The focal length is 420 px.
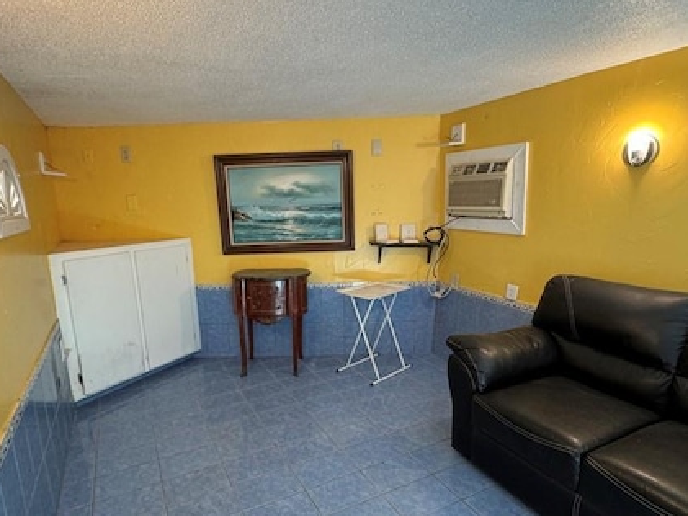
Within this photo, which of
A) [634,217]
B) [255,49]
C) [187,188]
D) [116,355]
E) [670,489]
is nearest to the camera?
[670,489]

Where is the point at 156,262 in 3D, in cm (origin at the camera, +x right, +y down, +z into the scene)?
(-148, 4, 323)

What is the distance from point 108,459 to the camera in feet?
7.41

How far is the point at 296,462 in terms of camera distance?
2226 mm

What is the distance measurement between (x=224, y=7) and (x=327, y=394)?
8.02 feet

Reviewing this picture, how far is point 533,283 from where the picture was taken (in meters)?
2.87

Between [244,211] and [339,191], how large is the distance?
82 cm

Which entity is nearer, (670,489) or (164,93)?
(670,489)

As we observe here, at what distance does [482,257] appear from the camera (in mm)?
3251

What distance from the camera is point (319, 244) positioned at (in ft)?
11.9

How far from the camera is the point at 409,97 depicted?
2.92m

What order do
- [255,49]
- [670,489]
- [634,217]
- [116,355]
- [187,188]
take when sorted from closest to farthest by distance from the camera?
1. [670,489]
2. [255,49]
3. [634,217]
4. [116,355]
5. [187,188]

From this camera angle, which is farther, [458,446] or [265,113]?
[265,113]

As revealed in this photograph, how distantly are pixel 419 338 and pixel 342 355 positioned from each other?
2.36 feet

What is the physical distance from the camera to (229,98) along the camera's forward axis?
2749mm

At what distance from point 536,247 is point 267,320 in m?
2.05

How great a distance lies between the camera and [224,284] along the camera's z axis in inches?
144

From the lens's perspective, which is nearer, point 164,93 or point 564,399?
point 564,399

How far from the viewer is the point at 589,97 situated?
2.45 meters

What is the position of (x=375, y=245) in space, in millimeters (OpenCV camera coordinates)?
(265, -95, 3686)

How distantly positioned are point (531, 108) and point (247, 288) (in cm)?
235

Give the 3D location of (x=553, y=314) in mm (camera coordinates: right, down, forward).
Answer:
(1163, 323, 2351)

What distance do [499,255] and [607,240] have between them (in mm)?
779
